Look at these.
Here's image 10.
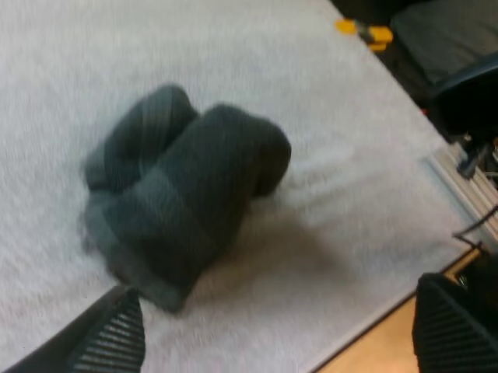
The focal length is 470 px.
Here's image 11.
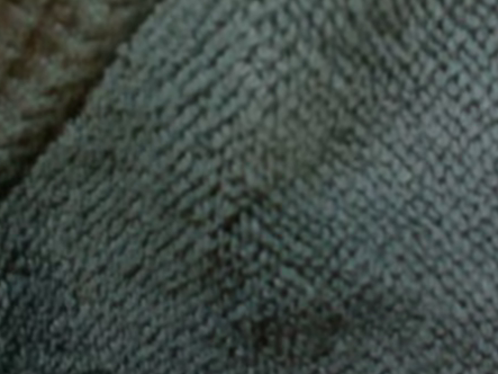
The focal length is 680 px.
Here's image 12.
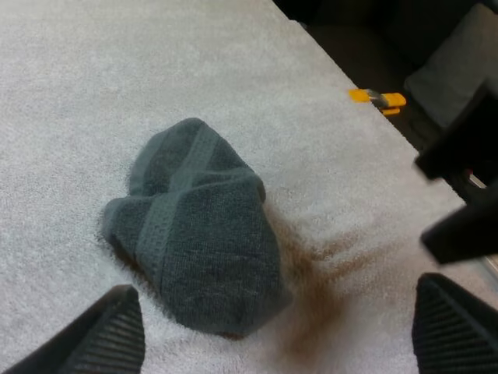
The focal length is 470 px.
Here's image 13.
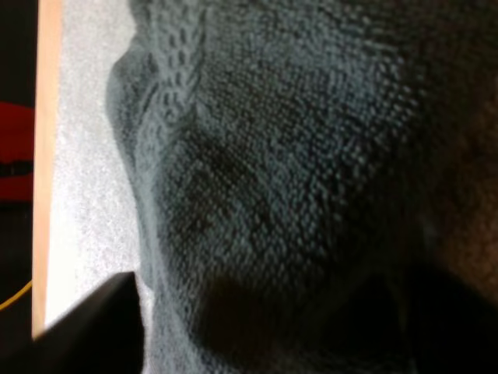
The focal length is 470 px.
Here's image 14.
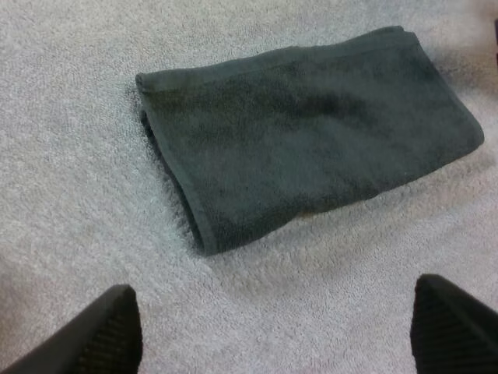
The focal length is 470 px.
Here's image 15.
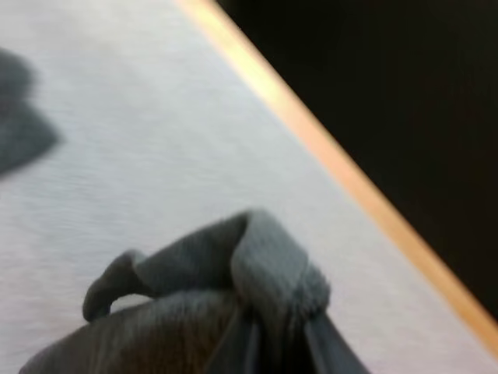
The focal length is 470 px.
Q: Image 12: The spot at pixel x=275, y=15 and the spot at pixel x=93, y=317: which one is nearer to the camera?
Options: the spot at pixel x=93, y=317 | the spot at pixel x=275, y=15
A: the spot at pixel x=93, y=317
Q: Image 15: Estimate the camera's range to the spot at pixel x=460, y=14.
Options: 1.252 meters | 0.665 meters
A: 0.665 meters
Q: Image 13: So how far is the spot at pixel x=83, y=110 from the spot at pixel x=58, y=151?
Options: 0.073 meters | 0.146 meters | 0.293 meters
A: 0.073 meters
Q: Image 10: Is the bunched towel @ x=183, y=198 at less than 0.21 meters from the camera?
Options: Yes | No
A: No
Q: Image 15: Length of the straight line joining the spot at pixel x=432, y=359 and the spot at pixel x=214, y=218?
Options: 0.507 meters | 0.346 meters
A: 0.346 meters
